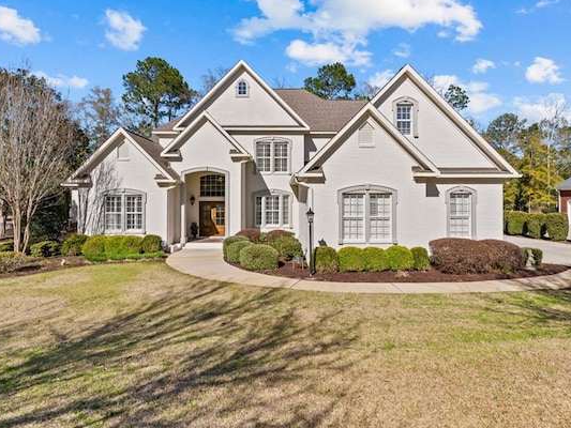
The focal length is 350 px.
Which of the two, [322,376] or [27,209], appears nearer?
[322,376]

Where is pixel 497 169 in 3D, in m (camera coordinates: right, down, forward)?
(9.13, -1.92, 14.94)

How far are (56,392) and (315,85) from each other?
41.7 meters

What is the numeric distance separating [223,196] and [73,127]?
37.5 feet

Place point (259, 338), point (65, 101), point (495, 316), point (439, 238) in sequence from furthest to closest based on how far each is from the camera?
1. point (65, 101)
2. point (439, 238)
3. point (495, 316)
4. point (259, 338)

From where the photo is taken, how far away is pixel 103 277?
11.9 metres

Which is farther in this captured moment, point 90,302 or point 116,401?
point 90,302

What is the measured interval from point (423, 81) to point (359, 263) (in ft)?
30.0

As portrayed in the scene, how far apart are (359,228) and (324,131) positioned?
8954mm

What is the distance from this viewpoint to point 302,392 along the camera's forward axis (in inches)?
184

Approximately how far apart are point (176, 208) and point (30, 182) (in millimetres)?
6534

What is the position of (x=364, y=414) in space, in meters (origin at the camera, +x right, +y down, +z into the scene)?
(0.95, 2.42, 4.19)

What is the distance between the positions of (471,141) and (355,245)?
7589 millimetres

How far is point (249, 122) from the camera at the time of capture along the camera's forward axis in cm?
1973

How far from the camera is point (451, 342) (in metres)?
6.32

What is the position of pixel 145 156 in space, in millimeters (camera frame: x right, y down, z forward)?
(-7066, -2889, 17293)

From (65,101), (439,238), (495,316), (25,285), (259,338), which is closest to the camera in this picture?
(259,338)

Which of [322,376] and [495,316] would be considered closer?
[322,376]

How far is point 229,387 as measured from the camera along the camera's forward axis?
4.78m

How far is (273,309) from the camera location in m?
8.31

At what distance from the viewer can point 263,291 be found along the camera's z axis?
32.7ft

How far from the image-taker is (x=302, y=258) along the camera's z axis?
13483 millimetres

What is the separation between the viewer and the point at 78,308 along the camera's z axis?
8.57m
